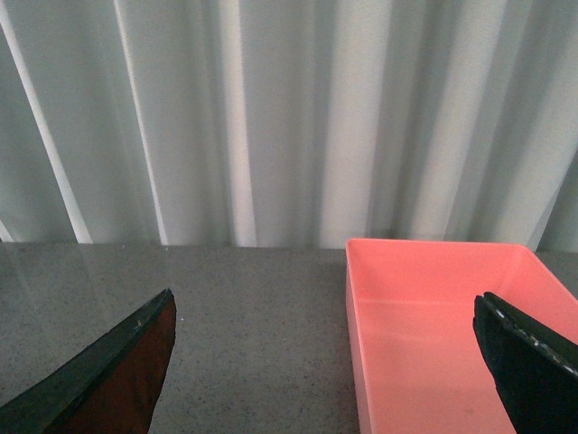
Question: Does pixel <257, 410> lie farther from the camera than pixel <77, 297>?
(A) Yes
(B) No
Answer: B

Question: Does pixel <463, 146> lie farther from the camera than pixel <163, 367>?
(A) No
(B) Yes
Answer: B

Question: Does pixel <93, 20> lie farther from the camera than pixel <65, 400>?
(A) No
(B) Yes
Answer: B

Question: Find the distance between pixel <49, 22> and the camera.
(A) 343.9 cm
(B) 95.3 cm
(C) 50.2 cm
(D) 181.1 cm
Answer: C

Question: Q: distance between pixel <257, 410> and pixel <163, 367>?
(A) 34.5 cm
(B) 49.2 cm
Answer: A

